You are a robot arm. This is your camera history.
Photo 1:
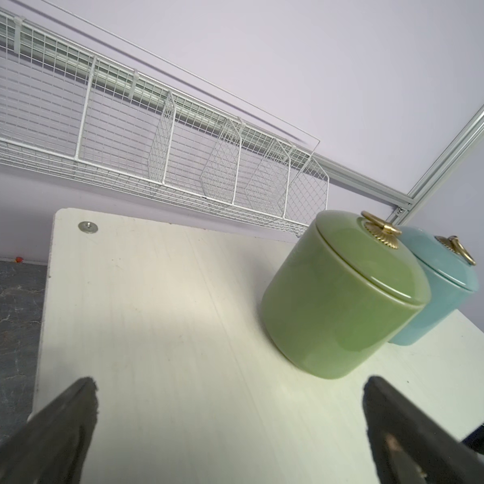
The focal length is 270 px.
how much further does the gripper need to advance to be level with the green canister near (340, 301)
about 5.5 centimetres
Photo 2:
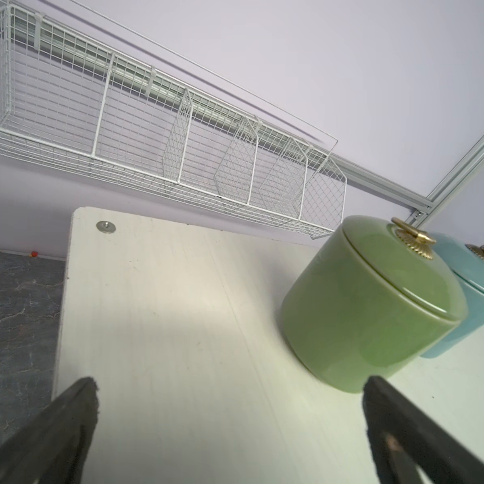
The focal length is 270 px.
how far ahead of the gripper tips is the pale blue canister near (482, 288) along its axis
about 9.3 centimetres
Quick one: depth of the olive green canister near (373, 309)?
about 13.8 centimetres
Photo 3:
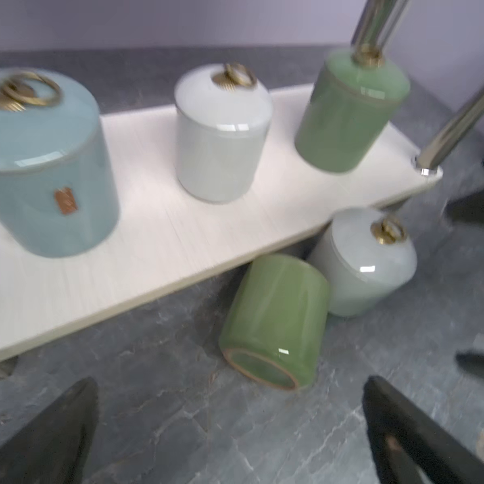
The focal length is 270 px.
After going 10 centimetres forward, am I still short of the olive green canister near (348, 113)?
yep
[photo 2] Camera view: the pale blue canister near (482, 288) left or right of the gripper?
right
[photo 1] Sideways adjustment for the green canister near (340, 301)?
6.3 centimetres to the right
